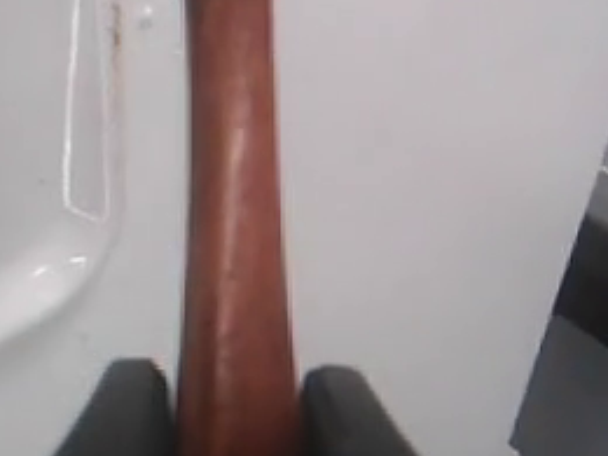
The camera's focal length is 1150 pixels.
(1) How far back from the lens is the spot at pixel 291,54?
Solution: 37.3 cm
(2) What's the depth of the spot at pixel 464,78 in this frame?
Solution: 46.6 cm
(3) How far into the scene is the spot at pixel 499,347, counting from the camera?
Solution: 62.9 cm
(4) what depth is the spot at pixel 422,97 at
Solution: 44.9 cm
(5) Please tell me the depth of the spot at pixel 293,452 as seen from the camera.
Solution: 10.2 cm
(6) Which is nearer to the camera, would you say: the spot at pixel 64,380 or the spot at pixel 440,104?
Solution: The spot at pixel 64,380
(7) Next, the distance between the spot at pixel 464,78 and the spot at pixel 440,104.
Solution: 1.5 cm
